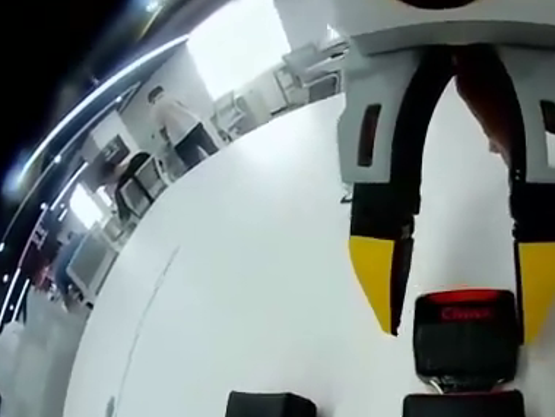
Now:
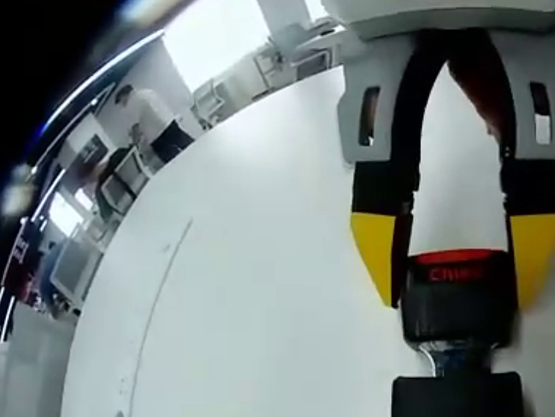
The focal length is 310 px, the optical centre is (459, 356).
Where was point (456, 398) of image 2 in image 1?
moved
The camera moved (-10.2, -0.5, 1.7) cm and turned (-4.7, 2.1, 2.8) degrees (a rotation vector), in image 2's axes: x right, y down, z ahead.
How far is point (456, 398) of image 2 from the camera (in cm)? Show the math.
In image 1: it moved, so can't triangulate
Estimated depth: about 10.7 cm
